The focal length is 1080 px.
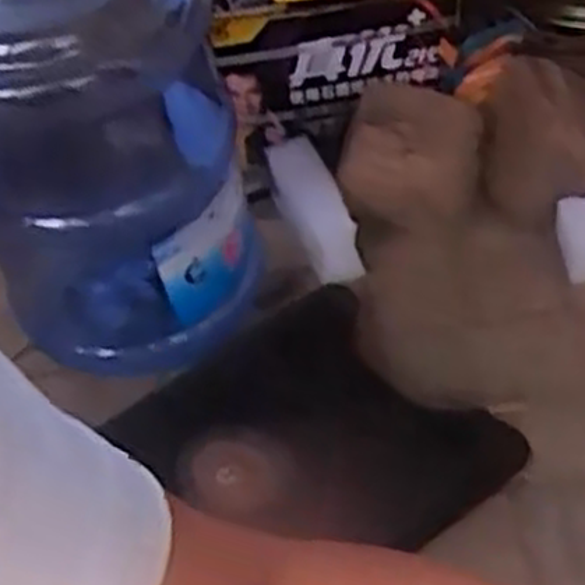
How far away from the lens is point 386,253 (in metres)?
1.084

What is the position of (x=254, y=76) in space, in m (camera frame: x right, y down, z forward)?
(-0.039, -0.232, 1.167)

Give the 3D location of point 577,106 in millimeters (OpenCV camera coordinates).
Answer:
(290, -189, 1082)

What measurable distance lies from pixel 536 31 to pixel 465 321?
0.427 metres

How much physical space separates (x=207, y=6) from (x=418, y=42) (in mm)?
309

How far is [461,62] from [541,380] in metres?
0.374

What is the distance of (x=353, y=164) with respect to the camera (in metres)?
1.069

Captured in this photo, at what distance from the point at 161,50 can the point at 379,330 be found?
1.065 ft

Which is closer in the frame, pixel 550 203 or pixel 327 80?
pixel 550 203

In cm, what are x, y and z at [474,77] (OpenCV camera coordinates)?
(19.3, -22.7, 113.4)

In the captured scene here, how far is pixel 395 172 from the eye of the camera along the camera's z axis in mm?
1054

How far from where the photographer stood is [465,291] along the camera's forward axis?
1069 mm

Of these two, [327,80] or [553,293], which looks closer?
[553,293]

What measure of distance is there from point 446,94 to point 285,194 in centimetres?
19.9

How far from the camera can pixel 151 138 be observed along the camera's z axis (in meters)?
1.245

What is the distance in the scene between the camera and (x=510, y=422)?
0.944 meters

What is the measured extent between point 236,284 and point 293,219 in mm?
148

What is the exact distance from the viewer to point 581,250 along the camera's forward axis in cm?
106.0

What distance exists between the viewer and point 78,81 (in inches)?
31.45

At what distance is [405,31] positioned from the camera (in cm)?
115.9
